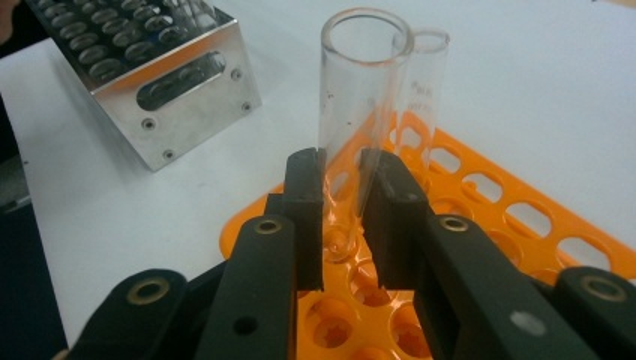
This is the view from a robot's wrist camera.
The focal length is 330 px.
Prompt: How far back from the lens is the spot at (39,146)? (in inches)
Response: 10.8 inches

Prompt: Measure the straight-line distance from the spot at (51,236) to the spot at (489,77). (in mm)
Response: 344 millimetres

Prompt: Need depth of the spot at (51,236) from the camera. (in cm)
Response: 21.8 centimetres

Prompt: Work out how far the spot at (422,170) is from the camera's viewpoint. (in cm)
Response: 14.8 centimetres

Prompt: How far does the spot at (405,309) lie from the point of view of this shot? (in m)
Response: 0.120 metres

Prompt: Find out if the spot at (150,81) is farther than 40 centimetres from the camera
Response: No

